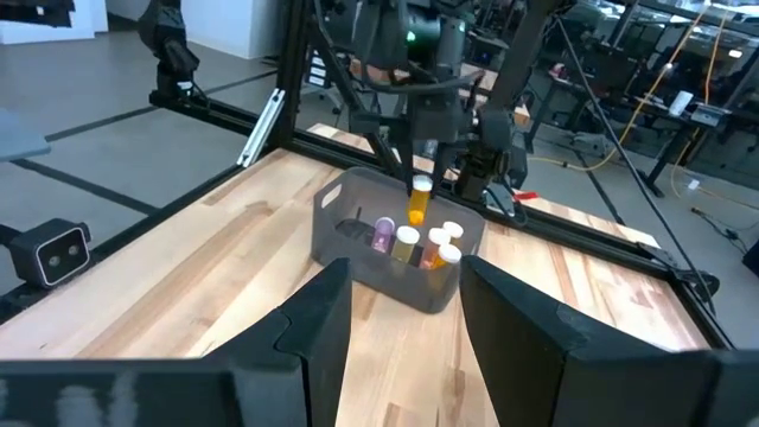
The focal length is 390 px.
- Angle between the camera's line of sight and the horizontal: 31°
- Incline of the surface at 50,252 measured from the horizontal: 81°
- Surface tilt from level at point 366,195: 89°
